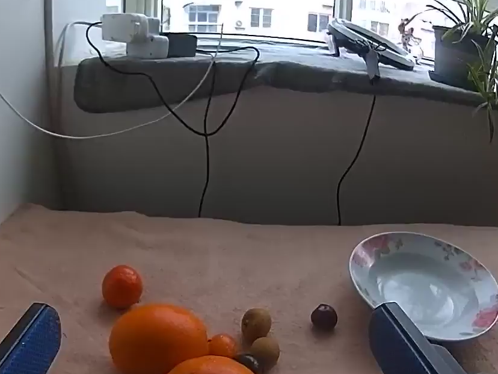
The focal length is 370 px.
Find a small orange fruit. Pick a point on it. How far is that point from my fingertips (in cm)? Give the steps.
Where the fingertips would meet: at (214, 294), depth: about 13.1 cm
Small orange fruit: at (123, 283), depth: about 33.0 cm
Ahead = object depth - fingertip depth = 33.0 - 13.1 = 19.9 cm
Right of the fingertips: about -8.4 cm
Down from the fingertips: about 4.4 cm
Distance = sqrt(ahead^2 + right^2 + down^2) = sqrt(19.9^2 + (-8.4)^2 + 4.4^2) = 22.0 cm
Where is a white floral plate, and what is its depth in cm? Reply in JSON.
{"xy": [440, 286], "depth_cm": 35.8}
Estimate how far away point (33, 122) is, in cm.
53.1
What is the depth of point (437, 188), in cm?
61.3
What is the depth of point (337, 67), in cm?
55.9
